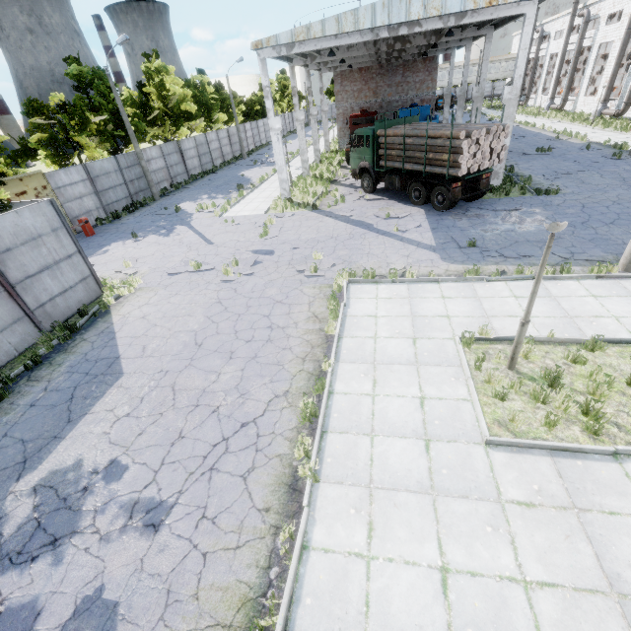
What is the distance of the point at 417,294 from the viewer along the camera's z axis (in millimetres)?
10055

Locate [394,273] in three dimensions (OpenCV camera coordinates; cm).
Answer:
(272, -143, 1080)

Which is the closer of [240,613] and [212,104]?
[240,613]

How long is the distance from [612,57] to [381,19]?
38.0 meters

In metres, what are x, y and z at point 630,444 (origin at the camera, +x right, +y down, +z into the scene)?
(5.41, 2.21, 5.41)

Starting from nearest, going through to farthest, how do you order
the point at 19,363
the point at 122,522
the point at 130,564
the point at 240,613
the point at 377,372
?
the point at 240,613 < the point at 130,564 < the point at 122,522 < the point at 377,372 < the point at 19,363

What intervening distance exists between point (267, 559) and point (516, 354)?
612 centimetres

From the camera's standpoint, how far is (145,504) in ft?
18.2

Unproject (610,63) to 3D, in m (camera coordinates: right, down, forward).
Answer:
(32.70, -27.90, 34.94)

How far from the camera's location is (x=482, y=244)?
12.4 meters

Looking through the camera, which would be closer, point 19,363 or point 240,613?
point 240,613

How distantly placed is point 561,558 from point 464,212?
1473 cm

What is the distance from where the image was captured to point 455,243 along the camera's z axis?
12.9m

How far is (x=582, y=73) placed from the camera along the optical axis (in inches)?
2176

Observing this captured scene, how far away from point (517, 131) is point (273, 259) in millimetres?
36153

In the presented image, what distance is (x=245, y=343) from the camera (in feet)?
29.5

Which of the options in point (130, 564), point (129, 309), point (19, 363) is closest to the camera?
point (130, 564)

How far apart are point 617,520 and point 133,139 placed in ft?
103

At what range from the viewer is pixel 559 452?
545 centimetres

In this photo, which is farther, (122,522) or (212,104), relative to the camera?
(212,104)

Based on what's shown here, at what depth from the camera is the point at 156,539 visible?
505 cm

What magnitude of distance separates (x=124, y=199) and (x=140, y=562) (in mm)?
26401

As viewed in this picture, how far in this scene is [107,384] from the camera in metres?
8.25
